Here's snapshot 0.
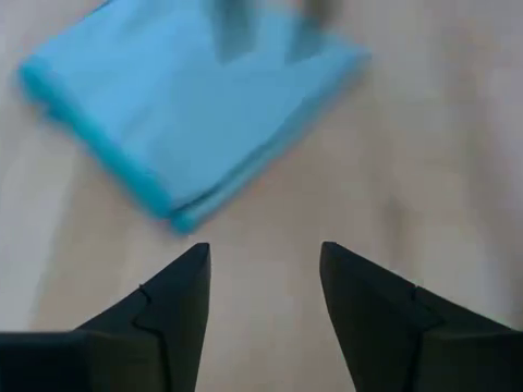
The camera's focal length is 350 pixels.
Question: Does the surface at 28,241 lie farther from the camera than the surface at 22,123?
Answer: no

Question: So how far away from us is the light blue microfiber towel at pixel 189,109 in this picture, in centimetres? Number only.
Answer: 23.2

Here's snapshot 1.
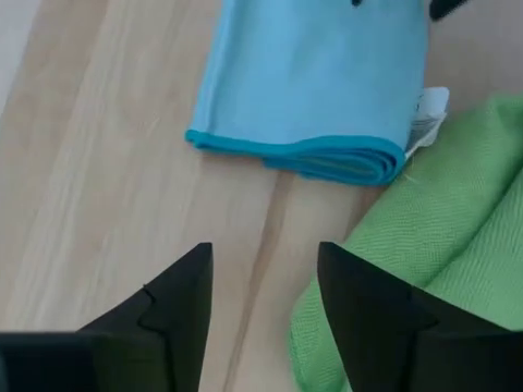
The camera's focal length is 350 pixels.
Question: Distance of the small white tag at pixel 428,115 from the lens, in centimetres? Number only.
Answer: 19.7

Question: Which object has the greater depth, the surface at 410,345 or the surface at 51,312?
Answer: surface at 51,312

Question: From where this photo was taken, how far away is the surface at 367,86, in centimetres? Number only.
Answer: 20.2

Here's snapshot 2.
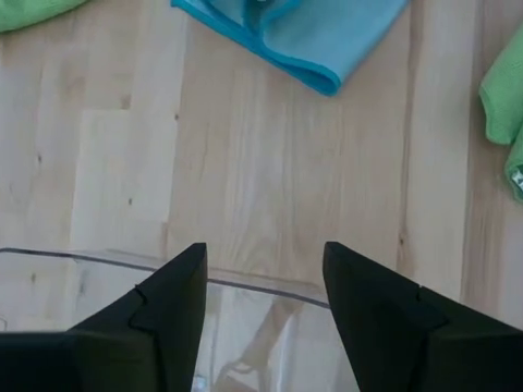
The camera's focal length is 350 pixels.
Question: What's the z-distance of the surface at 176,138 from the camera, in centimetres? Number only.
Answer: 30.4

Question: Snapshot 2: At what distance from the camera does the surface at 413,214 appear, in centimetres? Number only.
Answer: 28.1

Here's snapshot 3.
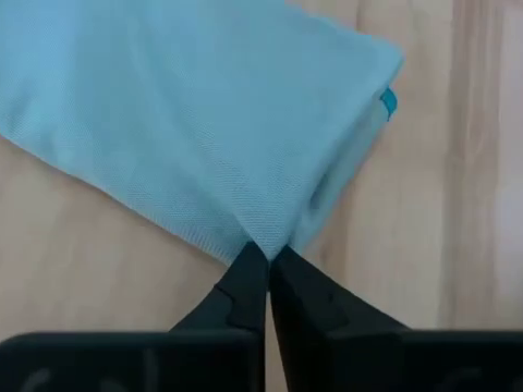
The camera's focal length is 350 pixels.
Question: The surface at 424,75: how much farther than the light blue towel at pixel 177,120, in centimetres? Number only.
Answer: 3.3

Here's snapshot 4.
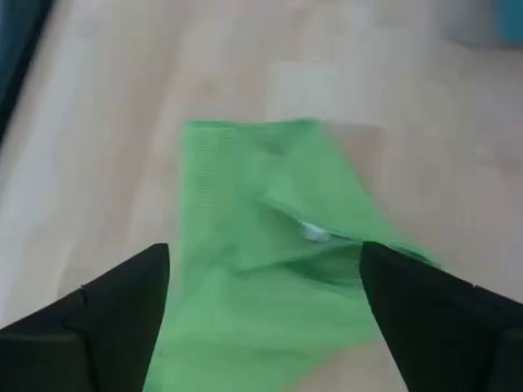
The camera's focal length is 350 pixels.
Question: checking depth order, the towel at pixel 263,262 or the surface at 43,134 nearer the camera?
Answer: towel at pixel 263,262

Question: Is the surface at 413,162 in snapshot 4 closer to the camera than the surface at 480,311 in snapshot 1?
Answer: no

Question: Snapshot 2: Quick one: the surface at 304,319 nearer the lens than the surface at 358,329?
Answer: no

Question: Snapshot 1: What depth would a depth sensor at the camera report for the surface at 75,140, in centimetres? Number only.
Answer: 21.9

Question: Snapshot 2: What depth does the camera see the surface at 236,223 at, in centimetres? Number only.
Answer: 29.4

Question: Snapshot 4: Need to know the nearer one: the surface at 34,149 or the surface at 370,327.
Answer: surface at 370,327

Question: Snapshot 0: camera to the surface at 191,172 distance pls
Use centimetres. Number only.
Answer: 20.9

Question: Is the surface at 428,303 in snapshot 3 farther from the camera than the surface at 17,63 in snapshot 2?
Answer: no

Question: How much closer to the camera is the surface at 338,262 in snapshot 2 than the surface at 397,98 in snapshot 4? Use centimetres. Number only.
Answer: 18.4

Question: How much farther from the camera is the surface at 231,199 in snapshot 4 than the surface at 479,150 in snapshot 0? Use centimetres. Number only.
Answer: 6.4

